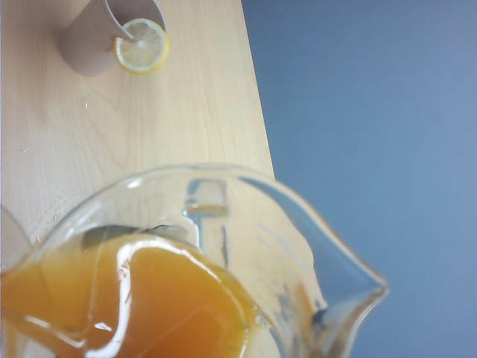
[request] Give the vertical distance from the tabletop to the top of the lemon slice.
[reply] 4.4 inches
